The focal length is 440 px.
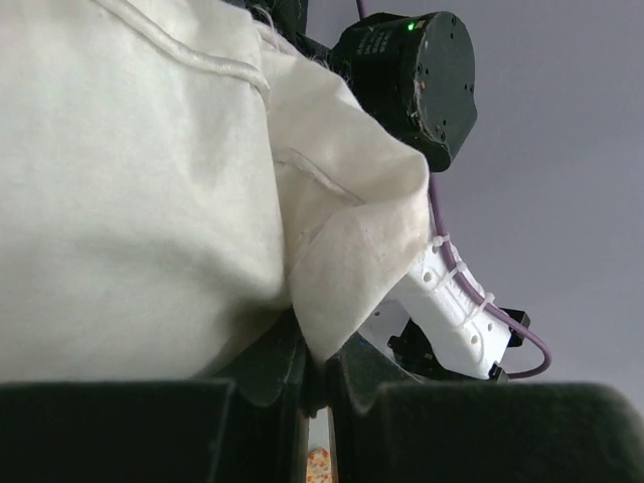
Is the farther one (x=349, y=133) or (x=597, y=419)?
(x=349, y=133)

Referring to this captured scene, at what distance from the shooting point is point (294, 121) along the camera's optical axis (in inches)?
4.98

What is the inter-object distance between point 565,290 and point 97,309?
757mm

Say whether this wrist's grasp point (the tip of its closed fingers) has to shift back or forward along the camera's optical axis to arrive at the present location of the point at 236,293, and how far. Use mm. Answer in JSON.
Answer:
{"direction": "back", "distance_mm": 36}

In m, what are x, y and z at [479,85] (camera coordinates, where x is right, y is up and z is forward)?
(0.223, 0.222, 0.614)

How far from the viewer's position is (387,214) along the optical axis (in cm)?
11.1

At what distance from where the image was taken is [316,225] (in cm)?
11.6

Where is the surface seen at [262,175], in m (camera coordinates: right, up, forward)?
(-0.016, 0.017, 0.116)

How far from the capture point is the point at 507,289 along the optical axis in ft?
2.487

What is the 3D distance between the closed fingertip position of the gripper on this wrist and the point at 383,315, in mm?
348

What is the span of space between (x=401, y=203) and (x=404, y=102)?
0.288ft

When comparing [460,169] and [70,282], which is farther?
[460,169]

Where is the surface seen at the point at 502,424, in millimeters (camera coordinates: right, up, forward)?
(13, -13, 31)

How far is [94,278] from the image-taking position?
99 mm

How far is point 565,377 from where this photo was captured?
2.610ft

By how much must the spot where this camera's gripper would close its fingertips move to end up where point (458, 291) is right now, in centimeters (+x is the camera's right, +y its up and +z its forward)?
(11.1, -2.1, 19.9)

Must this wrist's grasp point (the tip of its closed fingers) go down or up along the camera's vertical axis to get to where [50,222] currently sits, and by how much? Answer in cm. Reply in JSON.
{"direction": "up", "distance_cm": 2.3}

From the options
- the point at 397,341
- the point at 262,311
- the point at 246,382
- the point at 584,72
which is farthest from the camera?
the point at 584,72

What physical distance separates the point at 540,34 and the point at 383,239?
22.62 inches

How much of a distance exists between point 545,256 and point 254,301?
68.9 cm

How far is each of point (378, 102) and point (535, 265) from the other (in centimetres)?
62.0

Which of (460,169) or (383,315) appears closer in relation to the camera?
(383,315)

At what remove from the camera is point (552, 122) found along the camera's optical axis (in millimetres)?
590

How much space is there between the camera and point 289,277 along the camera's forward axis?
0.115 metres

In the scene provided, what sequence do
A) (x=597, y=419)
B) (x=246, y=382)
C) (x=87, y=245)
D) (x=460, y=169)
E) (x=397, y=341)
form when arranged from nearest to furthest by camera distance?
(x=597, y=419) → (x=246, y=382) → (x=87, y=245) → (x=397, y=341) → (x=460, y=169)

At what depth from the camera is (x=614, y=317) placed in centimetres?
68.8
